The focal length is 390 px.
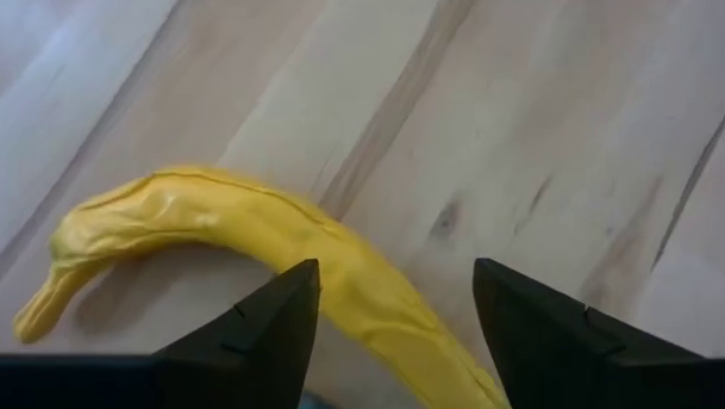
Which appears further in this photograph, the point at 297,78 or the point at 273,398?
the point at 297,78

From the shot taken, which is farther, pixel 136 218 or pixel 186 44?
pixel 186 44

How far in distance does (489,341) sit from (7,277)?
0.178 m

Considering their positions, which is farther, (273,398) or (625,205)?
(625,205)

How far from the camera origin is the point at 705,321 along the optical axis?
0.156 meters

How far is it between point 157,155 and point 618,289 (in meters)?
0.196

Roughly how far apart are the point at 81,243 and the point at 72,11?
107mm

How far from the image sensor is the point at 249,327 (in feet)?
0.215

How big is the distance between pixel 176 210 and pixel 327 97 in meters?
0.076

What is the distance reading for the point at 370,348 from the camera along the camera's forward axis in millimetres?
115

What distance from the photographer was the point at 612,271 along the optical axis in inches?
6.20

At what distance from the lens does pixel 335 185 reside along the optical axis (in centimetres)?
15.8

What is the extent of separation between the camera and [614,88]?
0.167 m

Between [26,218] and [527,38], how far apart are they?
0.221 metres

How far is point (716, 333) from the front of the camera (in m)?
0.156

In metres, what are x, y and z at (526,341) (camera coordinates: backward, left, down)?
(-0.079, -0.034, 0.028)

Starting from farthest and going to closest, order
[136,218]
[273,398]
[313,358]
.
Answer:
[313,358] > [136,218] > [273,398]

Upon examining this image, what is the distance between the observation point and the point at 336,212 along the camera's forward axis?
6.15 inches

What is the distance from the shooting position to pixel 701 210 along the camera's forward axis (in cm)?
16.2

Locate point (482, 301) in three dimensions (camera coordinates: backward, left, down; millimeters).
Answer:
(-101, -31, 25)

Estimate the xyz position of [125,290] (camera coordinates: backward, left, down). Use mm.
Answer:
(-150, 93, 34)

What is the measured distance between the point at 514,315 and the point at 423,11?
0.138 m

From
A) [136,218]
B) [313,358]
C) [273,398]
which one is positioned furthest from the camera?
[313,358]
